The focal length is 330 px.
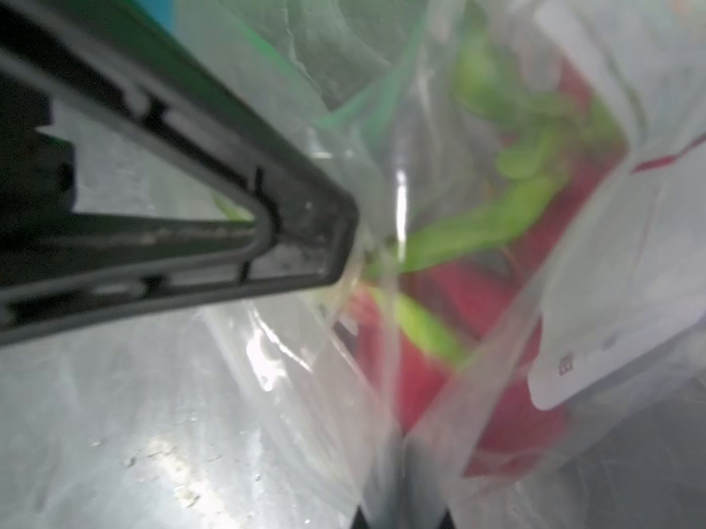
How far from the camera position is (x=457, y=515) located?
0.596ft

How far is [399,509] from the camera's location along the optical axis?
0.219ft

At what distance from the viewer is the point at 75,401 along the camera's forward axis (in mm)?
208

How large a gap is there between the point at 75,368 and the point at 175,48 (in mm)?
224

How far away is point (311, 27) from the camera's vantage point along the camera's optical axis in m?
0.277

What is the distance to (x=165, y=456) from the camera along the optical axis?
0.198 m

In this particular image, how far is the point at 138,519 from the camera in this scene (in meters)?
0.191

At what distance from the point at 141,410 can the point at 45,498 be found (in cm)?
5.8

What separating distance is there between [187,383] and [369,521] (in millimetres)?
175

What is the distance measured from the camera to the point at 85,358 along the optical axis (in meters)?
0.215

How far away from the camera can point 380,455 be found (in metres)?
0.085

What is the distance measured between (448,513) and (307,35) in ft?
1.017

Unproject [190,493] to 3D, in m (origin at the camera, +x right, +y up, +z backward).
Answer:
(-0.088, -0.118, -0.193)

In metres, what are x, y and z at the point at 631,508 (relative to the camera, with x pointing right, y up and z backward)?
(0.167, -0.137, -0.177)

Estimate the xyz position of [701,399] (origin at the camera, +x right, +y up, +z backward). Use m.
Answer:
(0.229, -0.084, -0.188)

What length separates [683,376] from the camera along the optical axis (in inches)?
7.62

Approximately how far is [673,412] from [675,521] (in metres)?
0.058

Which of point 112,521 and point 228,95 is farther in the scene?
point 112,521

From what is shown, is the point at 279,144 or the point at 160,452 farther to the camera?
the point at 160,452

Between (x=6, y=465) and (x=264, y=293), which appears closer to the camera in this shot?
(x=264, y=293)

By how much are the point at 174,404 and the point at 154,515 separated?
0.052m
